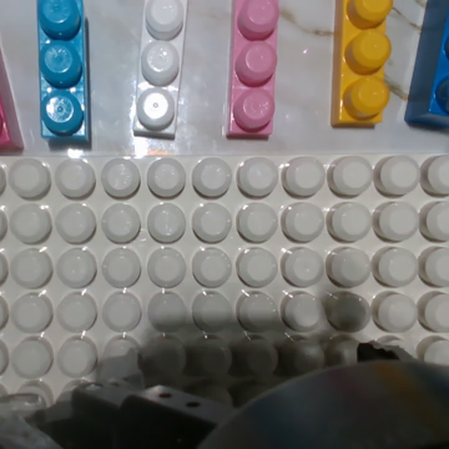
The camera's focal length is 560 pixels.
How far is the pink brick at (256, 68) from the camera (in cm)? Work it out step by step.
Actual size: about 3.0 cm
Edges: (231, 67), (275, 69)
Size in pixels = sqrt((275 - 231)^2 + (69 - 67)^2) = 44 px
Depth = focal length * actual size / size in pixels = 560 * 3.0 / 44 = 38.2 cm
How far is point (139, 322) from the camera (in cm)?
39.5
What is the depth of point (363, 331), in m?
0.400
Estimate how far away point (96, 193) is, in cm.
40.0
